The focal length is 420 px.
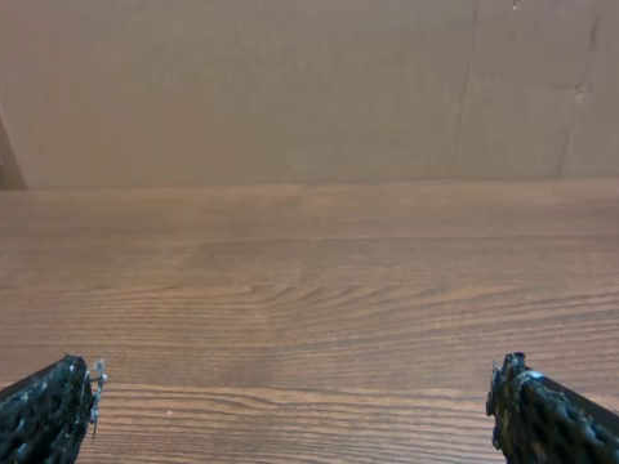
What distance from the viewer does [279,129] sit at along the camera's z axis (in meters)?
0.588

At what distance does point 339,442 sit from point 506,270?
0.248 meters

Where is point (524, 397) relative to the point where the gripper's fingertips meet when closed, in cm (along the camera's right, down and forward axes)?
(4.8, 0.0, -0.8)

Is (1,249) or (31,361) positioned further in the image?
(1,249)

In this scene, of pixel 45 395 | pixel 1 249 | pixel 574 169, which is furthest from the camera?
pixel 574 169

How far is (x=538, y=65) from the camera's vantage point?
0.532 meters

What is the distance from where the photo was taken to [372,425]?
0.268 metres

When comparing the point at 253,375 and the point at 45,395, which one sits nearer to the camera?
the point at 45,395

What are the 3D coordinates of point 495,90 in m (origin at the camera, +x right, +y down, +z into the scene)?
(0.242, -0.184, 0.549)

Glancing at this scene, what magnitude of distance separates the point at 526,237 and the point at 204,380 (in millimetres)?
364

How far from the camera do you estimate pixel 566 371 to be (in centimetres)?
30.0

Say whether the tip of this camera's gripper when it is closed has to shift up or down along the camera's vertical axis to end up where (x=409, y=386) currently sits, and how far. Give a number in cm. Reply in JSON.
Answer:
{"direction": "down", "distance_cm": 7.4}

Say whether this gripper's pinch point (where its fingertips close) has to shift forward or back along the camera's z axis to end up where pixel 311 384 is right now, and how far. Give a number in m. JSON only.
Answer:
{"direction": "forward", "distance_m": 0.204}

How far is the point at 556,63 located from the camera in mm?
530

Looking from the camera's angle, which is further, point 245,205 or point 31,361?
point 245,205

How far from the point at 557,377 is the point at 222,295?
279mm

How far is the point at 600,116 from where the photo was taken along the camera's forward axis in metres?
0.558

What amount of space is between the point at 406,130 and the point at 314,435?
0.434 metres

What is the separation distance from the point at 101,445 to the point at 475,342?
0.276 m

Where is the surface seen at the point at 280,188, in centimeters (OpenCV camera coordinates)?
(-4.2, -6.2, 60.4)

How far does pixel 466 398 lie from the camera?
0.284 metres

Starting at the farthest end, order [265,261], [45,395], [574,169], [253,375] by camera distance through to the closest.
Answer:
[574,169] > [265,261] > [253,375] > [45,395]

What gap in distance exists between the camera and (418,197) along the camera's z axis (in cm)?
55.7

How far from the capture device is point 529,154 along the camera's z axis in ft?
1.920

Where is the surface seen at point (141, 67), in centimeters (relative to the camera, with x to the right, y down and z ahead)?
(-22.8, -22.3, 55.8)

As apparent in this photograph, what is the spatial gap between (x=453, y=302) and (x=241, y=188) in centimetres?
35.2

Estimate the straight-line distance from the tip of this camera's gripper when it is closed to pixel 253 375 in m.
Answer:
0.228
